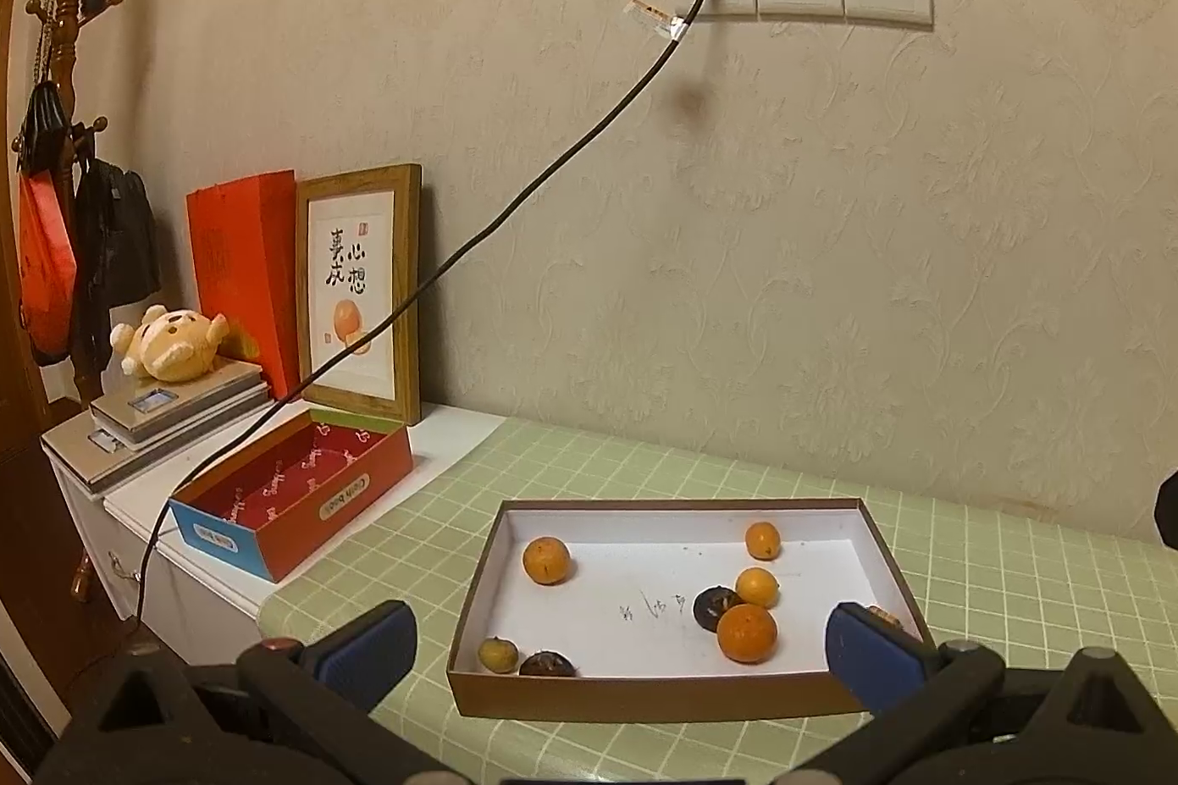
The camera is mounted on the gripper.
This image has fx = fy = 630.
the small dimpled orange citrus fruit seen at (745, 633)_width (mm): 42
the plush toy seen at (171, 347) compared to the small dimpled orange citrus fruit seen at (745, 633), nearer: small dimpled orange citrus fruit
